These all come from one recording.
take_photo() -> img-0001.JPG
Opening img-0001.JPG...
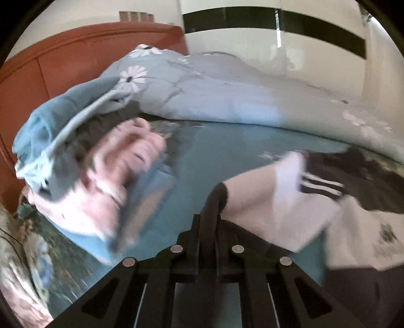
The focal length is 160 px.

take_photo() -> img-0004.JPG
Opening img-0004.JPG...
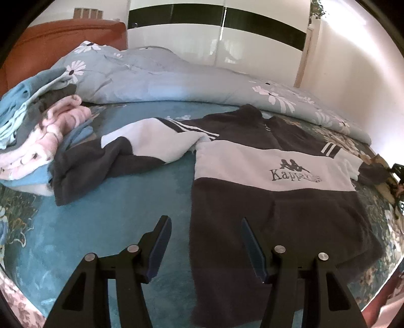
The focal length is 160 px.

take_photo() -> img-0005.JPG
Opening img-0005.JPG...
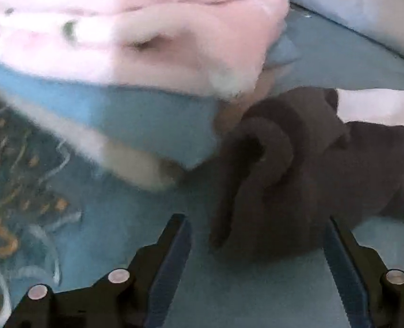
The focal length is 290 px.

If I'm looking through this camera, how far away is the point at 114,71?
14.3 centimeters
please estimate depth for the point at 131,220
15.8 centimeters
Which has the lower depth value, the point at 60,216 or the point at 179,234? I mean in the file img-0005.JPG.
The point at 179,234
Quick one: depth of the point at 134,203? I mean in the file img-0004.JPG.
21.5 centimeters
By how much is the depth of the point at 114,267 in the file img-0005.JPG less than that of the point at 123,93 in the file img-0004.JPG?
35.1 centimeters
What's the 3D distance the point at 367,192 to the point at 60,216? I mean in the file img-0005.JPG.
18.4 centimeters
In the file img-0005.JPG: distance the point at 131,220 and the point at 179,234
6.3 centimeters
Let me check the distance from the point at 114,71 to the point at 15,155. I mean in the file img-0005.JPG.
9.7 centimeters
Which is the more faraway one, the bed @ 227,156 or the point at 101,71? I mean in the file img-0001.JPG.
The point at 101,71
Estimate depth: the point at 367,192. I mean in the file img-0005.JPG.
16.0 centimeters
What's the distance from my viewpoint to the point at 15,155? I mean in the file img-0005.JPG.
17.0 centimeters
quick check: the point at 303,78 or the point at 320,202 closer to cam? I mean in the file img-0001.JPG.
The point at 320,202
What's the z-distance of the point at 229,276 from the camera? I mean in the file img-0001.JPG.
5.9 centimeters
